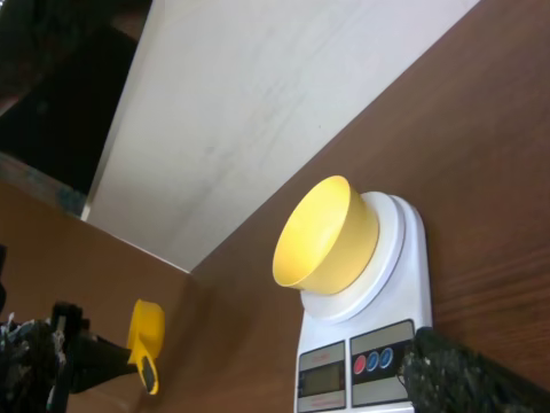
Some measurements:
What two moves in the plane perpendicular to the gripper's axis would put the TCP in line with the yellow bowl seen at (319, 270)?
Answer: right: 0.070 m, down: 0.109 m
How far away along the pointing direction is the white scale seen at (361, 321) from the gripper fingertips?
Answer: 0.179 m
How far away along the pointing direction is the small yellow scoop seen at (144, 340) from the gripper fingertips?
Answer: 0.202 m
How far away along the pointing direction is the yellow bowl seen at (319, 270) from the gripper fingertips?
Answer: 0.192 m
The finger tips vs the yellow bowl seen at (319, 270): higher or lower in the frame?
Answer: lower
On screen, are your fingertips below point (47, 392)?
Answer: no
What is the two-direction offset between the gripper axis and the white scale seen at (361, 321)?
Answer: right: 0.108 m, down: 0.153 m
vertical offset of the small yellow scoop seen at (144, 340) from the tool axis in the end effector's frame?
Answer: down: 0.197 m
